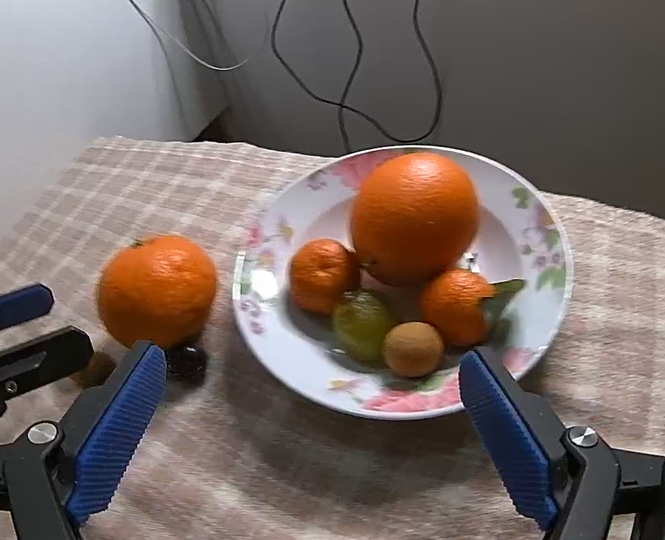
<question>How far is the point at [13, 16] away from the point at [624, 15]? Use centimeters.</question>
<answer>About 71.5 cm, straight-line.</answer>
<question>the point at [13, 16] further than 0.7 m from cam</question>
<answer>No.</answer>
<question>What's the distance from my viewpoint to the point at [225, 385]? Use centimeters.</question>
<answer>I'd say 22.0 cm.</answer>
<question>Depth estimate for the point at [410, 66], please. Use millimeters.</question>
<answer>Maybe 507 mm.</answer>
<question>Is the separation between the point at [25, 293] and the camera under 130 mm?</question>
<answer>No.</answer>
